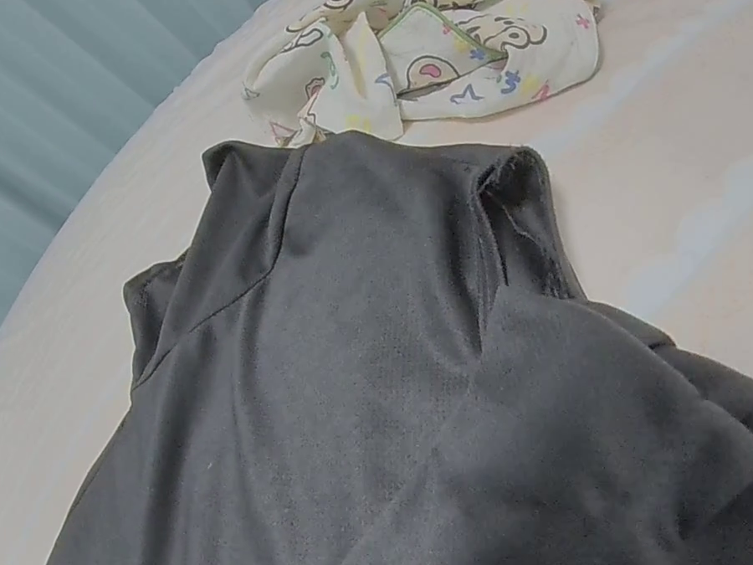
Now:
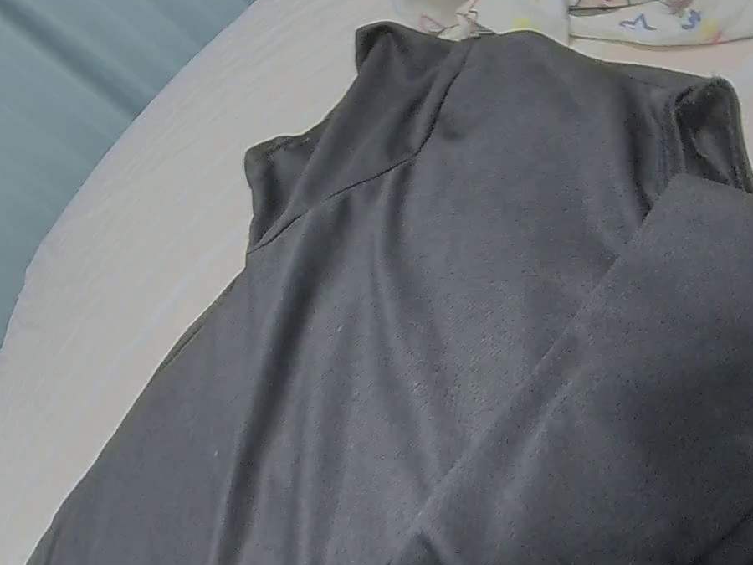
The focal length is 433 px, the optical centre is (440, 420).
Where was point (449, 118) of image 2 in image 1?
[292, 232]
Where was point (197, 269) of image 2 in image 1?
[100, 401]
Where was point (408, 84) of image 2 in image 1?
[258, 200]
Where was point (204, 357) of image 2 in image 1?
[106, 497]
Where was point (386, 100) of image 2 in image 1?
[238, 220]
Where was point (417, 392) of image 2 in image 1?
[275, 528]
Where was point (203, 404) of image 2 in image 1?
[108, 545]
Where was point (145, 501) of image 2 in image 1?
out of view
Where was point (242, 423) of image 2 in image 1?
out of view
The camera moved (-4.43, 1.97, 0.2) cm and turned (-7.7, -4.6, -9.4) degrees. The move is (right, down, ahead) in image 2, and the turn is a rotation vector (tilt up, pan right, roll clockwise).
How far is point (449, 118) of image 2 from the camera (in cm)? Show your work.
In image 1: (292, 232)
Lens distortion: too large to triangulate
Estimated depth ≈ 19.0 cm
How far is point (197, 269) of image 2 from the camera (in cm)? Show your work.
In image 1: (100, 401)
Lens distortion: too large to triangulate
Estimated depth ≈ 28.1 cm
